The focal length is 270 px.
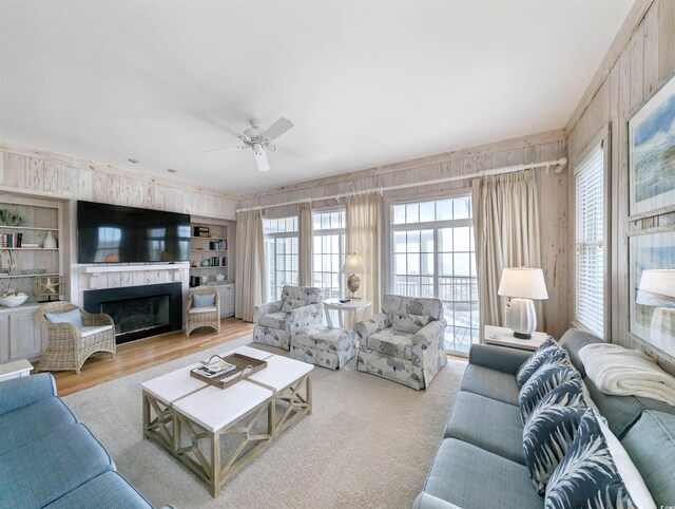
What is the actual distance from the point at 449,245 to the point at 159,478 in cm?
370

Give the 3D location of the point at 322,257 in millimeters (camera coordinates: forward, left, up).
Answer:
(4902, 280, -48)

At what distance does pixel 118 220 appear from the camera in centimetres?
410

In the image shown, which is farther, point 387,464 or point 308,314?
point 308,314

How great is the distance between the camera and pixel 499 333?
275 cm

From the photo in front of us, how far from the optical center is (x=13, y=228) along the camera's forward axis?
11.8ft

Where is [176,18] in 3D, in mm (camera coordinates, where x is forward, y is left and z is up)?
(1549, 930, 1362)

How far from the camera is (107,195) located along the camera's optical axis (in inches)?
161

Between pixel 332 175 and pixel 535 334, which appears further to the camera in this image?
pixel 332 175

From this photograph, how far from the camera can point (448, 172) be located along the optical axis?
3.66m

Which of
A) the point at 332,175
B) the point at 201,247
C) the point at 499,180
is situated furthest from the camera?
the point at 201,247

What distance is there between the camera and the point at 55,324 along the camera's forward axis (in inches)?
125

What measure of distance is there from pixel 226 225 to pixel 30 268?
3.18 meters

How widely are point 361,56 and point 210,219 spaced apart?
5.05 meters

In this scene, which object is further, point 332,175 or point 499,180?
point 332,175

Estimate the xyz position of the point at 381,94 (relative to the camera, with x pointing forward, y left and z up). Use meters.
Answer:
(2.31, -0.38, 1.38)

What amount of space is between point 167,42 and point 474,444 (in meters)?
2.99

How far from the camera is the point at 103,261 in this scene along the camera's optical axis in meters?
3.98

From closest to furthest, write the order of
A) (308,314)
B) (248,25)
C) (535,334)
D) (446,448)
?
1. (446,448)
2. (248,25)
3. (535,334)
4. (308,314)

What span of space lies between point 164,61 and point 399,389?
342 centimetres

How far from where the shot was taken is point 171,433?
207cm

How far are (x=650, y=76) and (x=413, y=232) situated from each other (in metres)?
2.67

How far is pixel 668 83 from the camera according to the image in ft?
4.16
